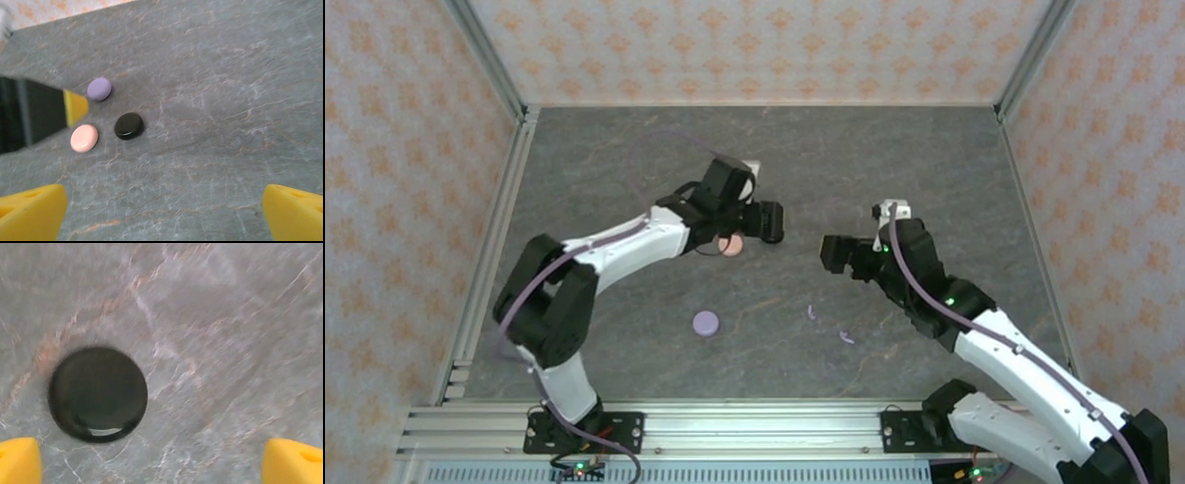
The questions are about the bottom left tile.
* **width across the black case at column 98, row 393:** 4.9 cm.
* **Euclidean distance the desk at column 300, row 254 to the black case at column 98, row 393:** 18.9 cm.
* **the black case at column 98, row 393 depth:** 17.7 cm.
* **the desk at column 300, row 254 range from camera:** 27.4 cm.
